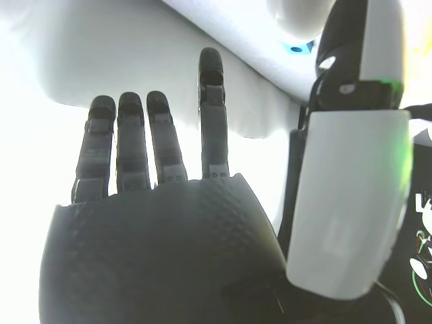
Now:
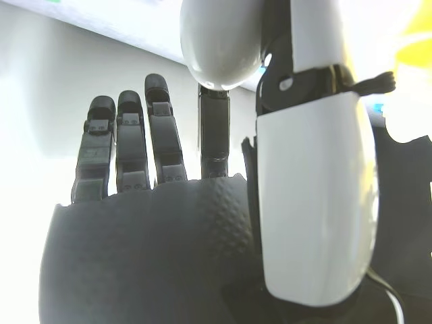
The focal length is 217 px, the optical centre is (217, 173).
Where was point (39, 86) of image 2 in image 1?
[62, 31]
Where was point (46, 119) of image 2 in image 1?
[63, 68]
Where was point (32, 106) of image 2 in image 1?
[50, 51]
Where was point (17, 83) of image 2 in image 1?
[40, 24]
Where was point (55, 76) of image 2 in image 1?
[80, 25]
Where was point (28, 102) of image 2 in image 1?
[47, 47]
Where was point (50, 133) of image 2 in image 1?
[65, 84]
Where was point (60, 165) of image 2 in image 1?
[70, 120]
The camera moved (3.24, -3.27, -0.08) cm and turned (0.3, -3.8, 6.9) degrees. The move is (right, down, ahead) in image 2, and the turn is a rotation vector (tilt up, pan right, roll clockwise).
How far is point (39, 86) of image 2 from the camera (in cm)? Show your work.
Same point in image 1: (62, 31)
Lens distortion: too large to triangulate
Depth ≈ 23.6 cm
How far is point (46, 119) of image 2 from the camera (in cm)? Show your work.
Same point in image 1: (63, 68)
Lens distortion: too large to triangulate
Depth ≈ 24.8 cm
